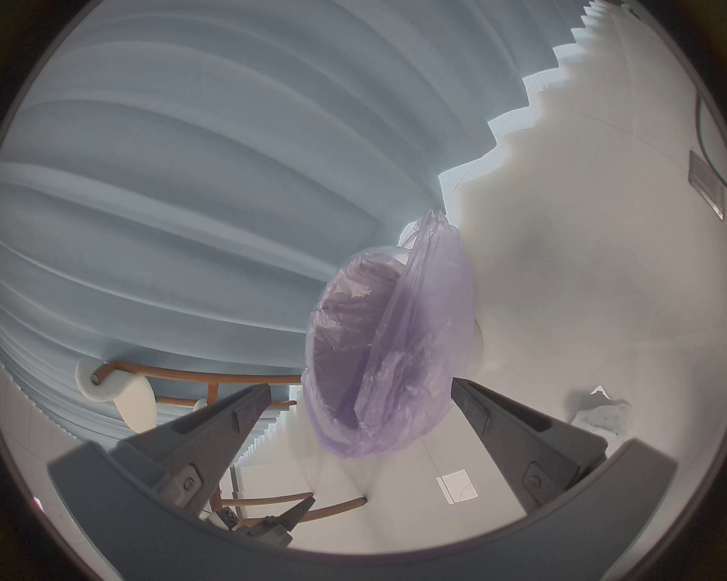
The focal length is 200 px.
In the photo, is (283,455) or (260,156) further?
(283,455)

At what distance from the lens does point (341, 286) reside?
311 mm

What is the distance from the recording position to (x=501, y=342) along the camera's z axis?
30.2cm

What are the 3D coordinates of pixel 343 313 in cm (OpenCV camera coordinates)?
(-3.3, 3.7, 32.4)

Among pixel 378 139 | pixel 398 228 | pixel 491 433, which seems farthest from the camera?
pixel 398 228

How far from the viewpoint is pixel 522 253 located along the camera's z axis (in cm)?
30.3

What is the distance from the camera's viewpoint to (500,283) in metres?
0.328

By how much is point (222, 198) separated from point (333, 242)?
24.3 centimetres

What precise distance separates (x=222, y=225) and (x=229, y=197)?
0.052 m

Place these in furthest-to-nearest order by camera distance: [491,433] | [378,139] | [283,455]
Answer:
1. [283,455]
2. [378,139]
3. [491,433]

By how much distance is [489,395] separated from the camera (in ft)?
0.216

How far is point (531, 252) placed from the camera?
0.288 meters

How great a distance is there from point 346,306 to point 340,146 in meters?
0.268

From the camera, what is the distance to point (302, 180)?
34.1 centimetres

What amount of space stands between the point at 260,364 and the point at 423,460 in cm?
53.2

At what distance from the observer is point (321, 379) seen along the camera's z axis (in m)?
0.306

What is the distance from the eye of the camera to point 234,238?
0.338 meters

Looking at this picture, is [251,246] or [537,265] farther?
[251,246]

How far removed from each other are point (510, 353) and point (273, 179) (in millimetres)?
529

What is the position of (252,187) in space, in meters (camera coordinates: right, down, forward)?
(-0.202, -0.189, 0.305)

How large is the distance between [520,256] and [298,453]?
1.142 m

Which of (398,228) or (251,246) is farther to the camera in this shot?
(398,228)

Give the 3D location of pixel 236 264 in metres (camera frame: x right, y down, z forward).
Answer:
(-0.296, -0.062, 0.410)
